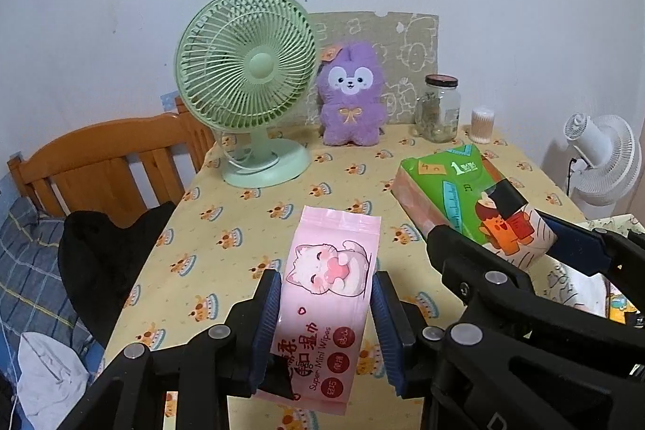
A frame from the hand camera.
[request] If you use the green desk fan as a reference, is the purple plush toy on the left or the right in the photo?
[reply] right
[request] Is the purple plush toy narrow enough for a 0.07 m grip? Reply YES or NO.
[reply] NO
[request] The spot occupied by the pink wipes pack at [326, 288] is where the green desk fan at [247, 52] needs to end up; what move in the camera's left/right, up/down and forward/back directions gets it there? (Unit: m) A rough figure will do.
[reply] right by 0.10; down by 0.23; back by 0.22
[request] Please state whether the pink wipes pack is down or up from the purple plush toy in the image frame.
[reply] down
[request] If the robot picked up the purple plush toy and carried it to the pink wipes pack, would that object end up farther from the camera or closer to it than where it started?
[reply] closer
